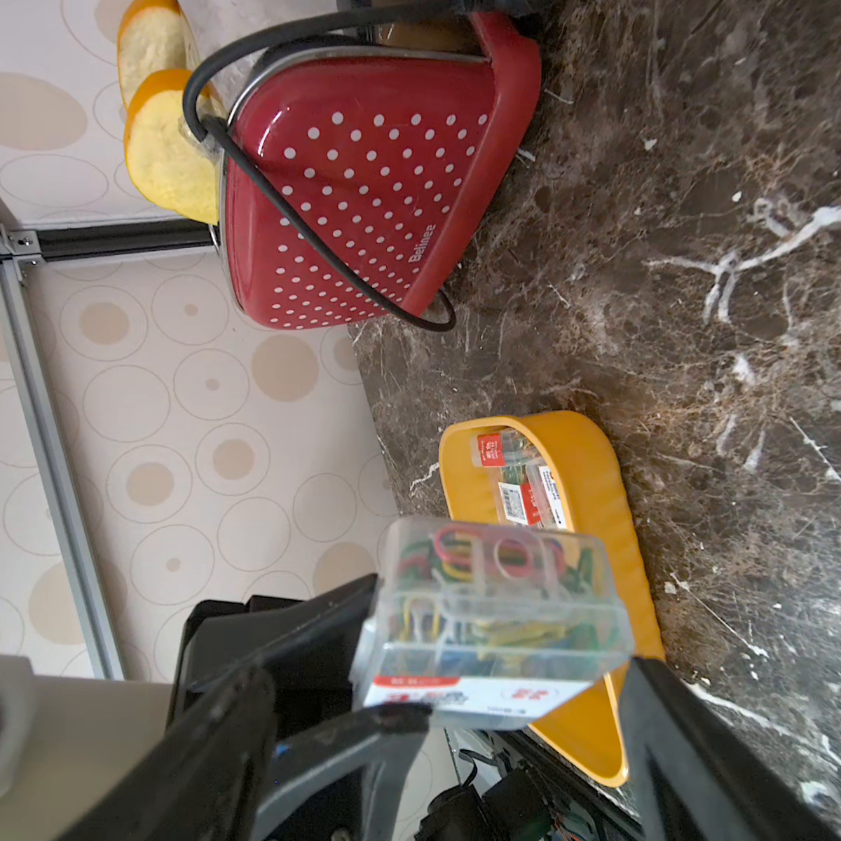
wrist-cam gripper alignment to the red dotted toaster (centimetres; use signs: + is left and up): (5.2, 7.2)
range to the mustard storage box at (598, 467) from gripper tips (centimetres): 23.3
the case horizontal offset from tool tip (centimetres; use signs: + is left): -0.8
